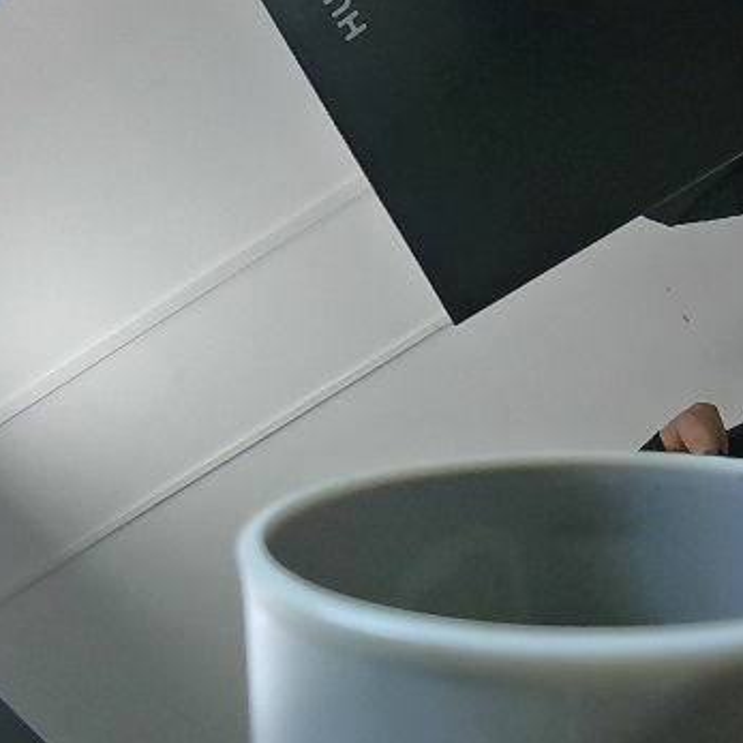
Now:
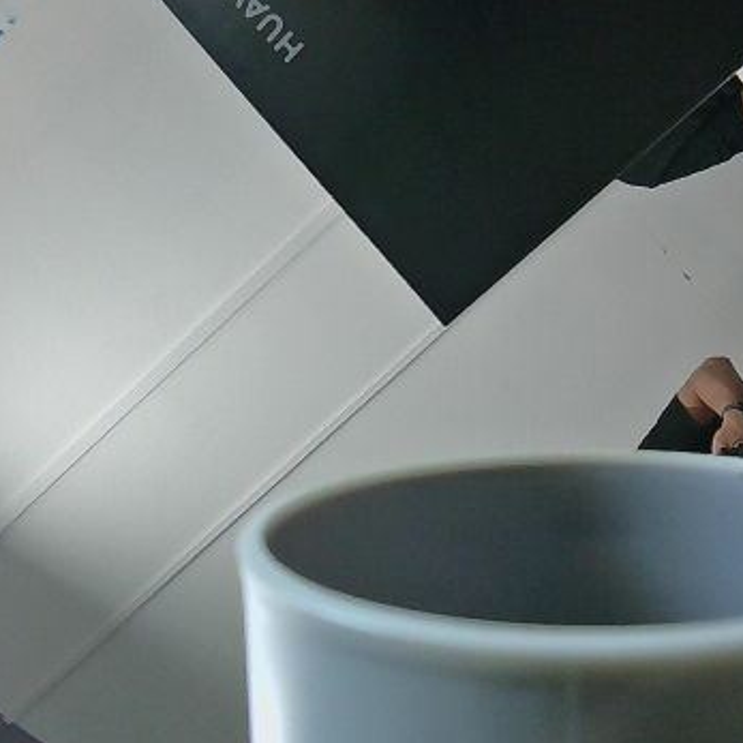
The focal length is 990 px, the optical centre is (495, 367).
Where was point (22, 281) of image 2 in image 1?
[32, 204]
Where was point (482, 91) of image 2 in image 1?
[532, 103]
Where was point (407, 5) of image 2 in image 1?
[475, 6]
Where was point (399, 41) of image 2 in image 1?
[460, 40]
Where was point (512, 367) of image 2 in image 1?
[500, 376]
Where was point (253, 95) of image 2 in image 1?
[308, 65]
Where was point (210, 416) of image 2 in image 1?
[194, 370]
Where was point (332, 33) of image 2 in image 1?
[397, 20]
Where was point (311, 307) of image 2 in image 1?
[313, 281]
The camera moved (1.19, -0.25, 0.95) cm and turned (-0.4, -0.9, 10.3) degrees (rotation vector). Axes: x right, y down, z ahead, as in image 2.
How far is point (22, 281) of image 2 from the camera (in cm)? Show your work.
Match in image 1: (32, 204)
Lens distortion: small
With the camera's turn undone = (32, 204) rotated by (0.4, 0.9, -10.3) degrees = (28, 282)
Shift in x = 28 − 22 = 6 px, too small to triangulate
Depth by eye ≈ 266.7 cm
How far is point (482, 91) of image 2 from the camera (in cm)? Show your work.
Match in image 1: (532, 103)
Lens distortion: small
With the camera's turn undone = (532, 103) rotated by (0.4, 0.9, -10.3) degrees = (499, 92)
Shift in x = 499 − 482 = 17 px
Pixels from centre = 499 − 495 = 4 px
Depth = (focal length × move right − pixels from centre × move ahead) / shift = (990 × 1.19 − 4 × 0.95) / 17 = (1178.1 − 3.8) / 17 = 1174.3 / 17 = 69.1 cm
